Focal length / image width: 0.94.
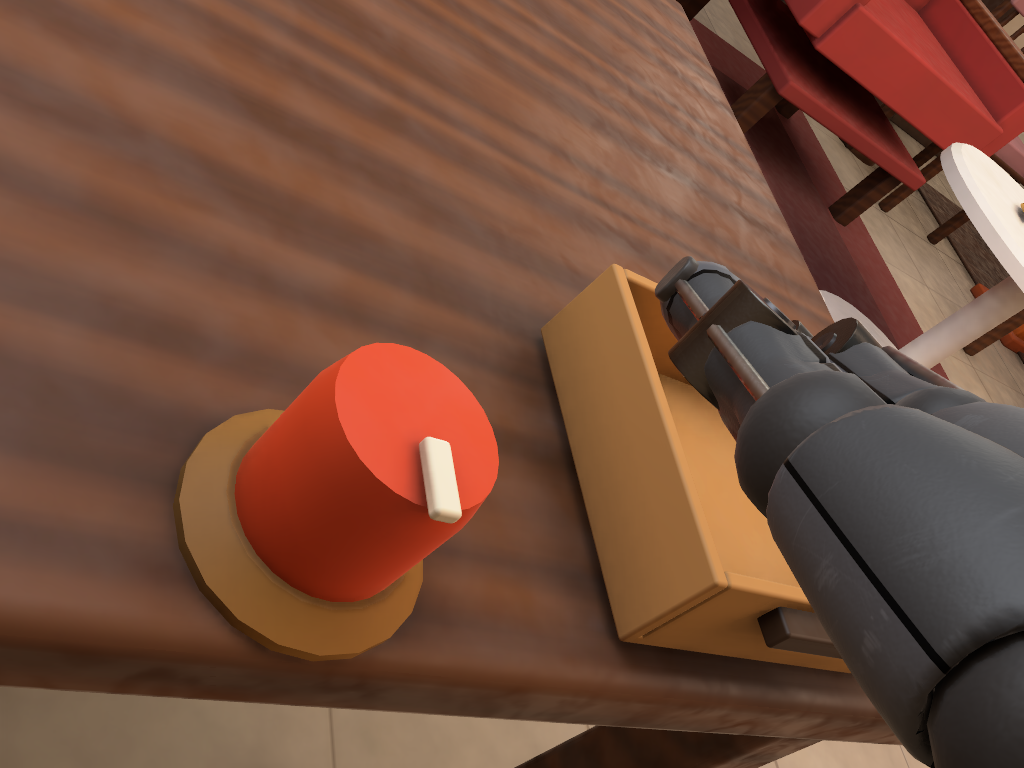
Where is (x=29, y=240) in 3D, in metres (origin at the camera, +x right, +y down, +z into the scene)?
(-0.175, -0.052, 0.353)

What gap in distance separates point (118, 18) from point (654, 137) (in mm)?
485

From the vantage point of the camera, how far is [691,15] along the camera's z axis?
374.9cm

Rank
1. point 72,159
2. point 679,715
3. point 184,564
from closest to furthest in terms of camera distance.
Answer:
point 184,564 < point 72,159 < point 679,715

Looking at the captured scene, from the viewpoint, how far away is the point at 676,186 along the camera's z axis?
79.8cm

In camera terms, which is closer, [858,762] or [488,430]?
[488,430]

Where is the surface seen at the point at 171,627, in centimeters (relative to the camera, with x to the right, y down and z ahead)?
(-10.7, 7.7, 30.6)

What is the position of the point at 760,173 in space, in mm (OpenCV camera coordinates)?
(247, -209, 966)

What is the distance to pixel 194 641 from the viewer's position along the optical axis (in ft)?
1.018

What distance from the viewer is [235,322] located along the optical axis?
0.395m

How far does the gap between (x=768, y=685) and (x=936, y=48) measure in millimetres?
3731

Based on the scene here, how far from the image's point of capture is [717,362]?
0.411 feet

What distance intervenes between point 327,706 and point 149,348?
0.151 m

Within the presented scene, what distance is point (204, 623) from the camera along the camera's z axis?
31.3 cm

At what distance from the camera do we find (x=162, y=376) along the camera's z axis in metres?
0.357

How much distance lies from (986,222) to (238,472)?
8.219 feet

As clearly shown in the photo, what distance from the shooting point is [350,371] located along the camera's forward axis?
0.307 m

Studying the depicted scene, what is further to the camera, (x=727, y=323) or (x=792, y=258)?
(x=792, y=258)

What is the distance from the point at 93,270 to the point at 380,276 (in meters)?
0.145

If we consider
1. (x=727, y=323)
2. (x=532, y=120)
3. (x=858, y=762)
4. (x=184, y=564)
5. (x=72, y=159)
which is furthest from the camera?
(x=858, y=762)

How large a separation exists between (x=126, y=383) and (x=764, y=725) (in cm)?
36.5

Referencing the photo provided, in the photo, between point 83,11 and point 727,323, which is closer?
point 727,323

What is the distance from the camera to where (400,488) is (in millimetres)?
293
